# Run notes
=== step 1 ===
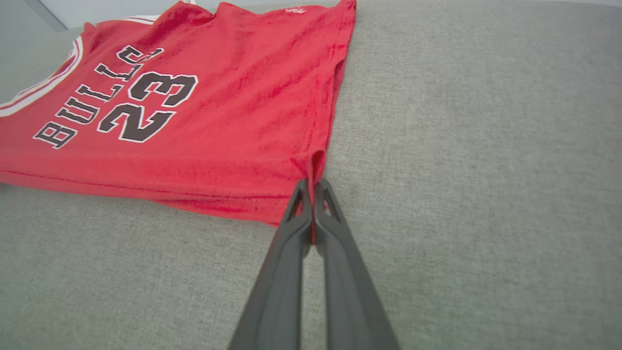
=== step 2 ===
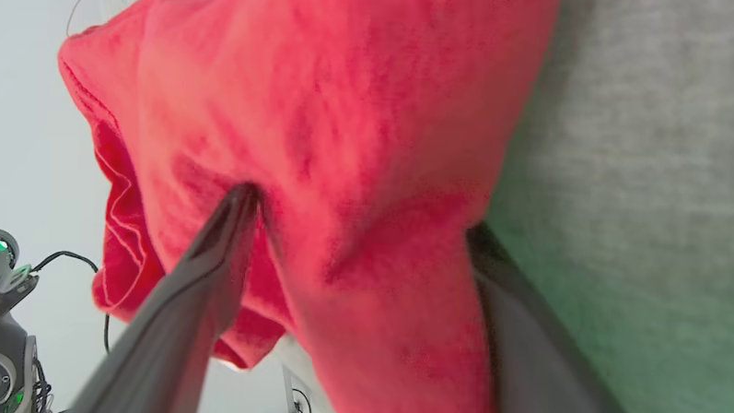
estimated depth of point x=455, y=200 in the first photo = 150 mm
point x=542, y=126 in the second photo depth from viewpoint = 81 mm
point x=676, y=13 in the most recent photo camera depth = 61 mm
